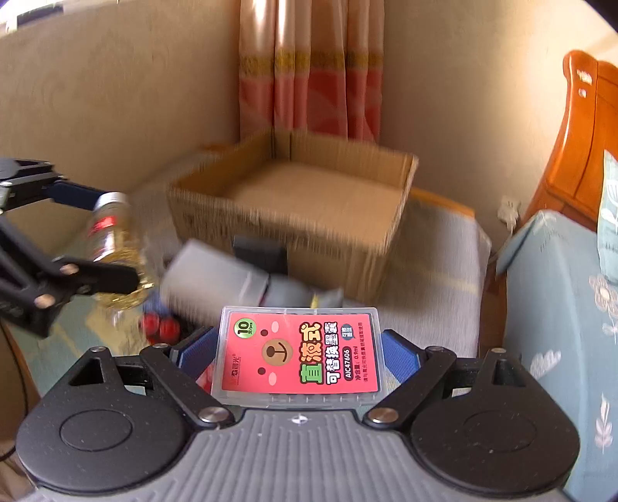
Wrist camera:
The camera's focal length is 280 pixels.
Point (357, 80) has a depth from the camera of 67.4cm.
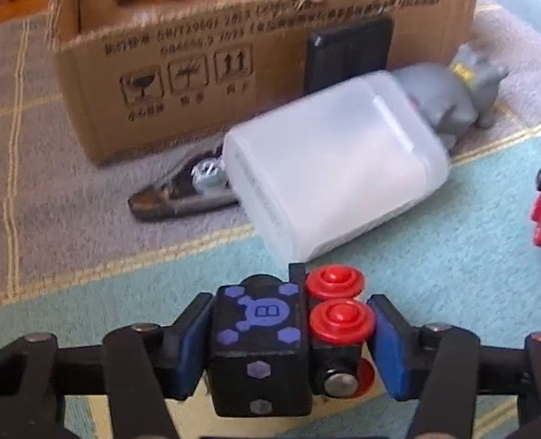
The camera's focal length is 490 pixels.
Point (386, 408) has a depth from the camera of 17.3cm.
